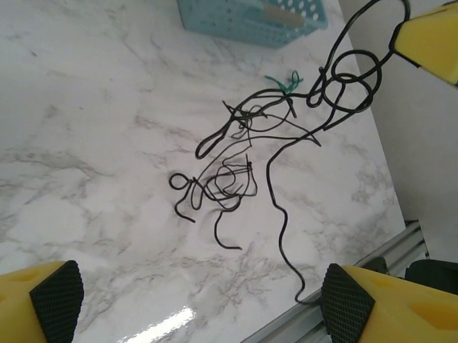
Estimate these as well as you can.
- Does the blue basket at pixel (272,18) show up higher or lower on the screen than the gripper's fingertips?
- In the shot, the blue basket at pixel (272,18) appears higher than the gripper's fingertips.
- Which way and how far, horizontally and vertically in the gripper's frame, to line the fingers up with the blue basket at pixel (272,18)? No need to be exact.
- It's 8 centimeters right and 6 centimeters up.
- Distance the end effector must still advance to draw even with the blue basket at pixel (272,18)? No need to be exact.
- Something like 36 centimeters.
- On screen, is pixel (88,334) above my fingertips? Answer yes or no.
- No.
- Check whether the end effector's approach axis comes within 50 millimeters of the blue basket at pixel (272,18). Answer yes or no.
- No
